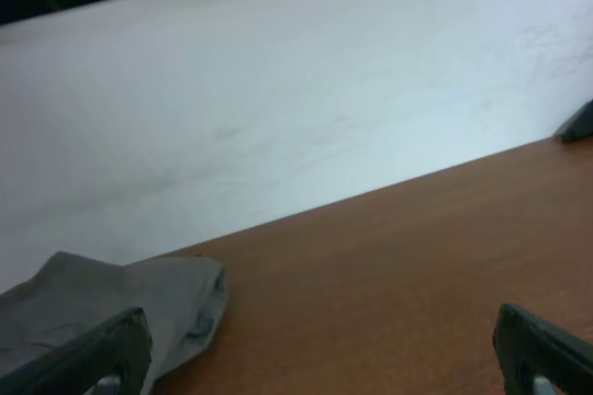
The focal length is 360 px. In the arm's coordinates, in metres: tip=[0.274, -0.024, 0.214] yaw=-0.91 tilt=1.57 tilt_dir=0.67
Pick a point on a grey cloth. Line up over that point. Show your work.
Grey cloth: pixel (80, 290)
Where the gripper would land: below the picture
Gap right in the picture: about -0.332 m
Gap up in the picture: about 0.256 m
Picture right, in the arm's axes = (cos(yaw), sin(yaw)) = (cos(-0.91), sin(-0.91)) = (0.614, -0.790)
Picture up, in the arm's axes = (-sin(yaw), cos(yaw)) = (0.790, 0.614)
Move = gap right * picture right + gap up * picture up = -0.332 * (0.614, -0.790) + 0.256 * (0.790, 0.614) = (-0.002, 0.419) m
Target = tip + move = (0.274, -0.024) + (-0.002, 0.419) = (0.272, 0.395) m
Distance to move = sqrt((-0.002)^2 + 0.419^2) = 0.419 m
Lined up to begin with (within 0.02 m)? 0.419 >= 0.02, so no
